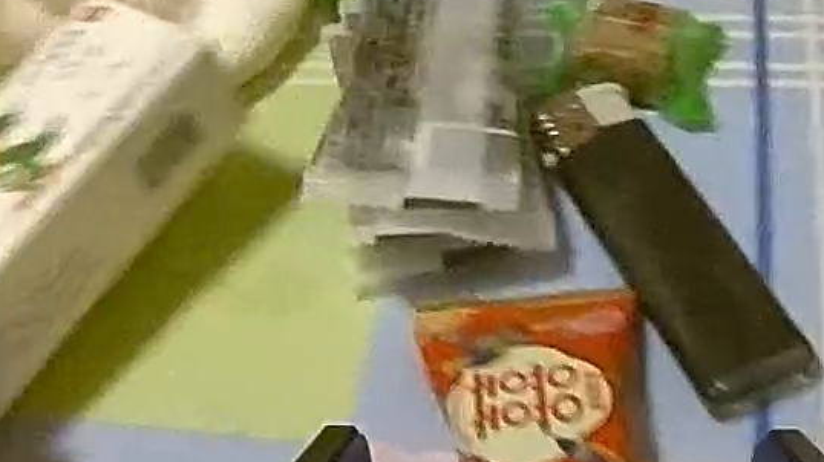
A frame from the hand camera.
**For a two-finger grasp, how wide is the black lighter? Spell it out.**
twenty-two millimetres

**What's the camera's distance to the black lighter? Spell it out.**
two hundred eleven millimetres

